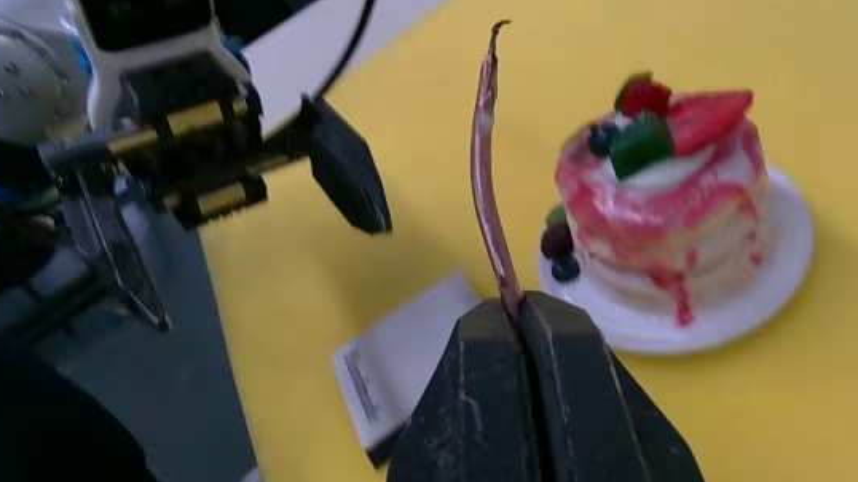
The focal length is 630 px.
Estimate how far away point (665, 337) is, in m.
0.256
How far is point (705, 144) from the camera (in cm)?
22.6
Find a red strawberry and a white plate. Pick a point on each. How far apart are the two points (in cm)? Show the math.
Red strawberry: at (702, 117), depth ≈ 22.6 cm
White plate: at (633, 331), depth ≈ 26.2 cm
Difference in the image plane ≈ 8.4 cm
Depth difference = 26.2 - 22.6 = 3.6 cm
Total distance = √(difference in the image plane² + depth difference²) = √(8.4² + 3.6²) = 9.1 cm
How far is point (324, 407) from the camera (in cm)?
30.8
